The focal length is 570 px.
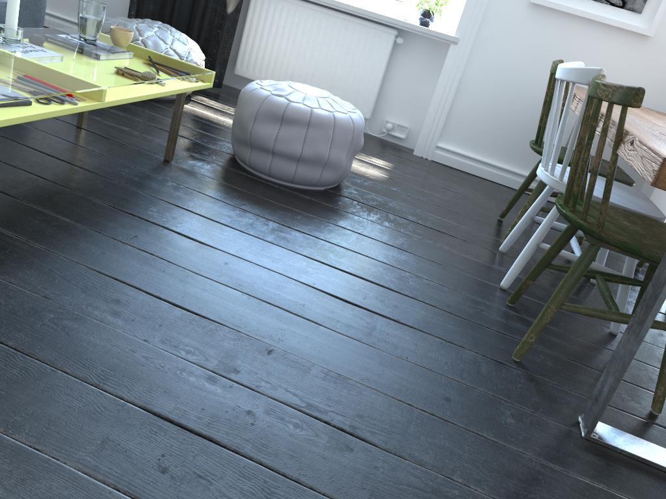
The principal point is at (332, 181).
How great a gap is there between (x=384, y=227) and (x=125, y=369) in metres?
1.34

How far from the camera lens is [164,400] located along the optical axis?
44.7 inches

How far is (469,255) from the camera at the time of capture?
2.32 m

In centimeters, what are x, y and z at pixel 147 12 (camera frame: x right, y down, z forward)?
(-122, -112, 378)

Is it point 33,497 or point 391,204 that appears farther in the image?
point 391,204

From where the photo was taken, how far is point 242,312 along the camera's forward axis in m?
1.50

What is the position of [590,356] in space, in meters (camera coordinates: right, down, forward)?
(0.81, 0.55, 1.81)

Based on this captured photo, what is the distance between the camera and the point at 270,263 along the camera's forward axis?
180 centimetres

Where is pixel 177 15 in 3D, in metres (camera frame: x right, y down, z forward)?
(-1.02, -1.09, 3.75)

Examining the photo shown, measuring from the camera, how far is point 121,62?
8.67 m

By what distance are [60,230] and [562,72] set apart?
5.57 feet

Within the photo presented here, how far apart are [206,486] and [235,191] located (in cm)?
138

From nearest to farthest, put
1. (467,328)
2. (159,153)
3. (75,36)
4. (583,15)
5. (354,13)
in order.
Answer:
(467,328)
(159,153)
(583,15)
(354,13)
(75,36)

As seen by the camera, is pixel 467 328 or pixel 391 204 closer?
pixel 467 328

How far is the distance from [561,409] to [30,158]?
1870 millimetres

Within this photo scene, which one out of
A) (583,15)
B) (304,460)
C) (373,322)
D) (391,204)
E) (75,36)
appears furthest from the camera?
(75,36)

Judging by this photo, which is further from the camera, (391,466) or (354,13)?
(354,13)

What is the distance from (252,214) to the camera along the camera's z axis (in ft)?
6.90

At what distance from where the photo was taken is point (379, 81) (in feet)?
12.1

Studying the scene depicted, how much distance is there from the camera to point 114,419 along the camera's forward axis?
1.06m

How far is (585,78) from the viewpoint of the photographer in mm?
1875

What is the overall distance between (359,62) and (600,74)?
206 cm

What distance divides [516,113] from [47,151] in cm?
259
